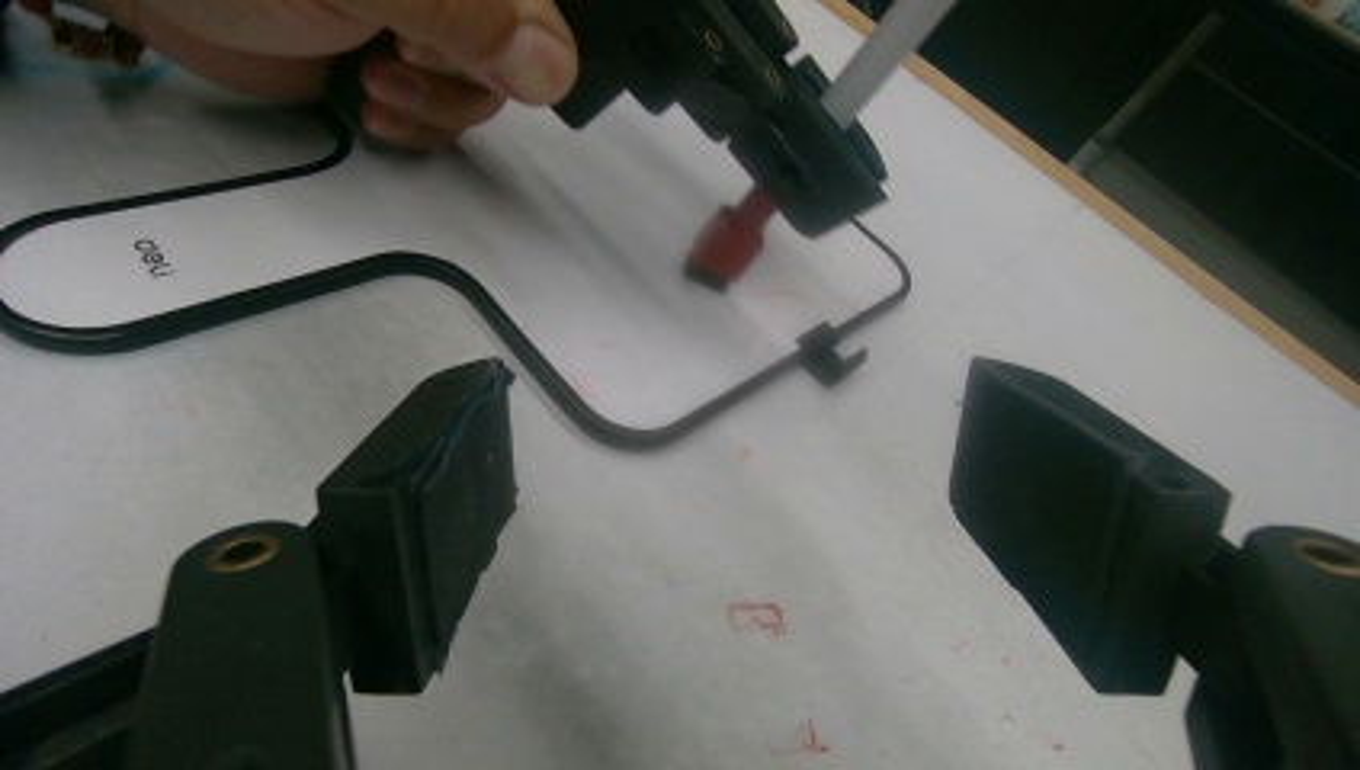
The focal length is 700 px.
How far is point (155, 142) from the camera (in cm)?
18.6
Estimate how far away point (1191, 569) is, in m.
0.069
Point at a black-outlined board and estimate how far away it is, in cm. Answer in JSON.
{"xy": [530, 344], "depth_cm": 18.3}
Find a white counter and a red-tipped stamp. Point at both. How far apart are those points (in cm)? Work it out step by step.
White counter: at (675, 707), depth: about 14.2 cm
Red-tipped stamp: at (729, 248), depth: about 20.8 cm
Difference across the image: about 10.7 cm
Depth difference = 20.8 - 14.2 = 6.6 cm
Straight-line distance = sqrt(difference across the image^2 + depth difference^2) = sqrt(10.7^2 + 6.6^2) = 12.6 cm
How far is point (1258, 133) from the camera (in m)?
1.268
